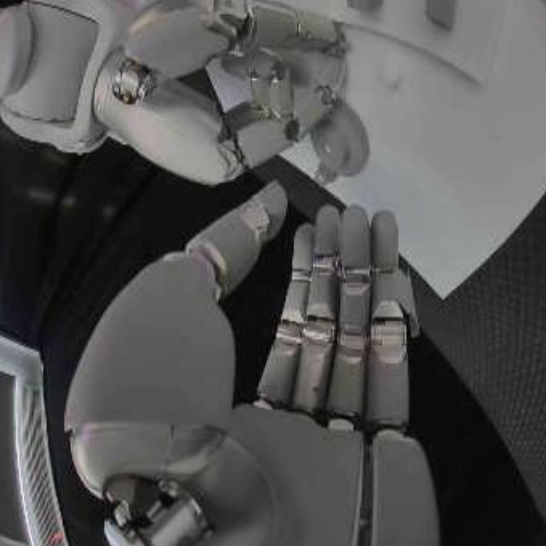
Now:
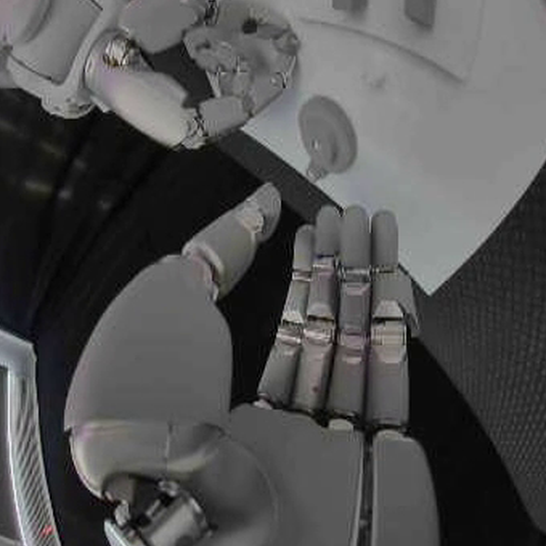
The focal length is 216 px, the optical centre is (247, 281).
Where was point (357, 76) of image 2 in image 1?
[370, 76]
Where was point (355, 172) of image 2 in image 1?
[367, 174]
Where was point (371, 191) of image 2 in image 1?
[383, 194]
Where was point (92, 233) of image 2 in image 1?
[96, 240]
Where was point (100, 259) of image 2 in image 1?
[105, 265]
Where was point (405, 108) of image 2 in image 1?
[420, 109]
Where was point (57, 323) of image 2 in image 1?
[62, 330]
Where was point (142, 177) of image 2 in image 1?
[145, 182]
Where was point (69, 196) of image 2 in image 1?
[74, 203]
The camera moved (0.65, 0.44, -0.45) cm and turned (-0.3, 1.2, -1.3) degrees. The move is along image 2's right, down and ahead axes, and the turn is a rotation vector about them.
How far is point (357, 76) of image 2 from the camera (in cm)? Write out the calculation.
Same point in image 1: (370, 76)
Lens distortion: too large to triangulate
Depth by eye ≈ 10.6 cm
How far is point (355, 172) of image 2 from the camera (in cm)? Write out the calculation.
Same point in image 1: (367, 174)
Lens distortion: too large to triangulate
Depth by eye ≈ 17.3 cm
